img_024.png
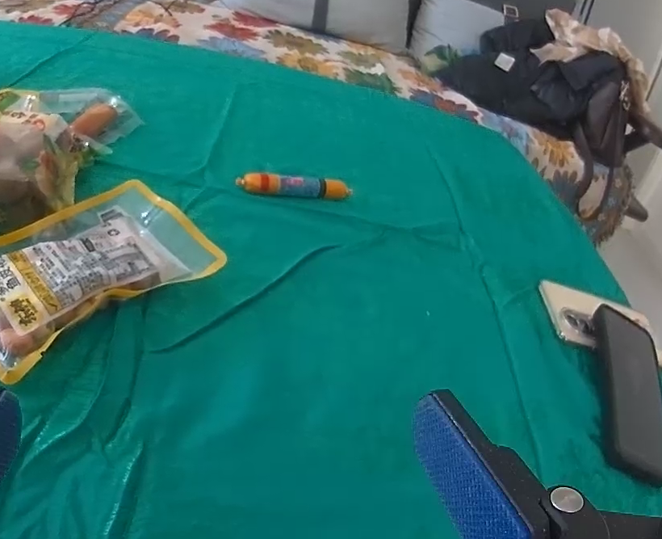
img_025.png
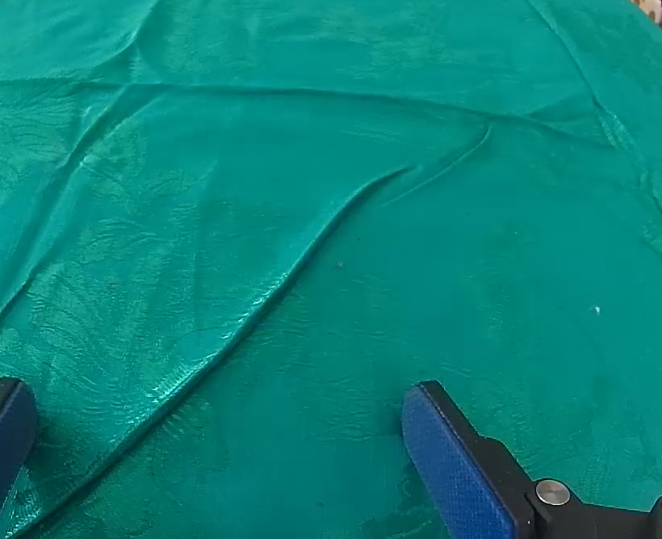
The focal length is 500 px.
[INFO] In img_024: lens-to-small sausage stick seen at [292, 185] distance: 39.1 centimetres
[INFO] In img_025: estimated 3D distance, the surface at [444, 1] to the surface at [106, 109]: 21.9 centimetres
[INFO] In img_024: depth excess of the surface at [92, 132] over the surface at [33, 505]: 21.2 centimetres
